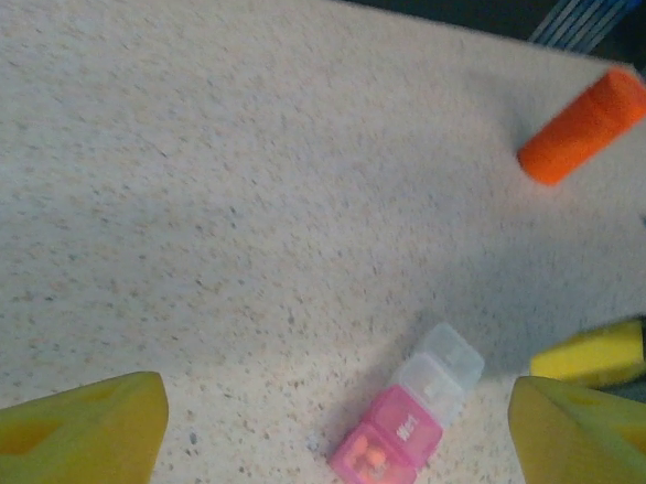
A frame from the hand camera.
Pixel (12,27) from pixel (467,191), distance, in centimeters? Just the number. 37.4
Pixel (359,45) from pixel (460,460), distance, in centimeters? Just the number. 38.2
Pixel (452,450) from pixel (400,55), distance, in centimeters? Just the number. 38.0
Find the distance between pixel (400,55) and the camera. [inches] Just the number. 17.9
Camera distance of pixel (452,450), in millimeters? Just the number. 263
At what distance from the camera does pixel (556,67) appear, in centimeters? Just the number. 57.3
